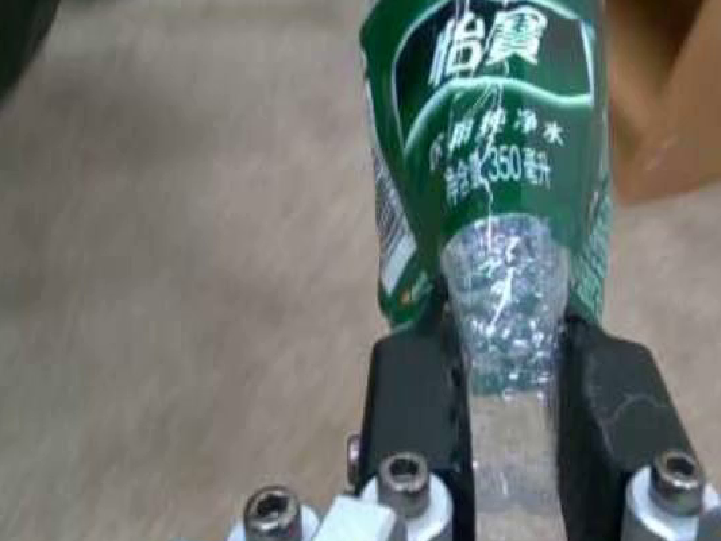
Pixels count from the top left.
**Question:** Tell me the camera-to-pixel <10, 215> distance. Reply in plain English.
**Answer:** The estimated depth of pixel <10, 215> from the camera is 0.47 m.

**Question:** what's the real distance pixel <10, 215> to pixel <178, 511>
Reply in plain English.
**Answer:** Pixel <178, 511> lies at a distance from pixel <10, 215> of about 0.21 m.

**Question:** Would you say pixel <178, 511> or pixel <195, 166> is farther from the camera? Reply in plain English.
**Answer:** Depth comparison of pixel <178, 511> and pixel <195, 166>: the farther is pixel <195, 166>.

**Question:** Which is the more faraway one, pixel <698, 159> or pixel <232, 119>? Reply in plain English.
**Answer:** When pixel <698, 159> and pixel <232, 119> are compared by camera distance, the farther is pixel <698, 159>.

